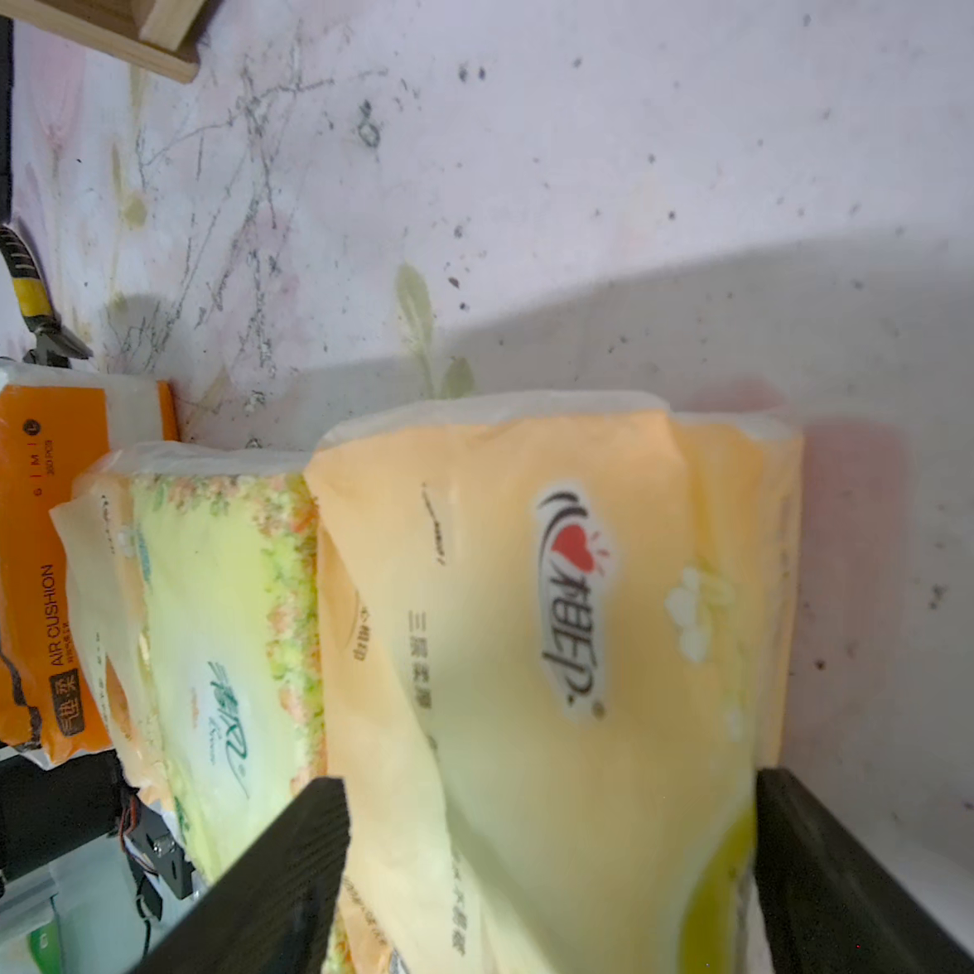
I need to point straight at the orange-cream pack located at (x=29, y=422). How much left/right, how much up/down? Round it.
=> left 21 centimetres, then up 1 centimetre
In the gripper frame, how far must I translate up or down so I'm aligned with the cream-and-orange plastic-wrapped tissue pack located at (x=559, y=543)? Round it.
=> up 5 centimetres
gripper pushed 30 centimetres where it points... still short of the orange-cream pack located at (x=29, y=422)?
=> no
